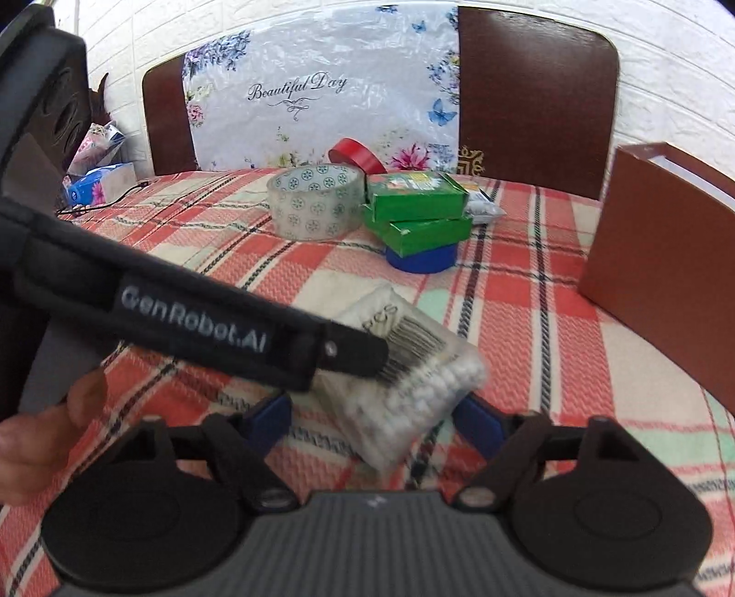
Q1. quick check: point x=281, y=228 or point x=383, y=37 closer to cam? Tell me briefly.
A1. It looks like point x=281, y=228 is nearer.

Q2. quick check: point x=443, y=79 or point x=179, y=445 closer to cam? Tell me briefly.
A2. It looks like point x=179, y=445 is nearer.

Q3. quick check: point x=601, y=149 or point x=273, y=410 closer to cam? Tell me briefly.
A3. It looks like point x=273, y=410 is nearer.

Q4. What's the distance between point x=273, y=410 and point x=179, y=445? Tell me briefly.
A4. I get 3.9 cm.

Q5. Can you tell if point x=468, y=121 is more than 20 cm away from the camera? True or false?
A5. true

Q6. Using depth, how far is point x=443, y=79 from point x=468, y=121? Tell me briefly.
A6. They're about 6.4 cm apart.

